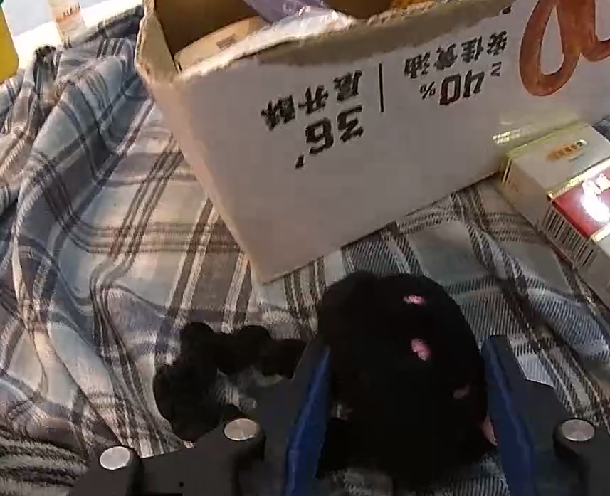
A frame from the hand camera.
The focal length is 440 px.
[request] What's the z-distance of the plaid cloth seen at <54, 238> from the camera?
[reply] 0.177 m.
[request] What's the z-distance of the point at <401, 441> from the camera?
[reply] 0.100 m.
[request] What's the z-distance of the open cardboard box seen at <396, 124> from the camera?
[reply] 0.135 m.
[request] What's the z-distance of the point at <263, 391> from the camera?
[reply] 0.138 m.
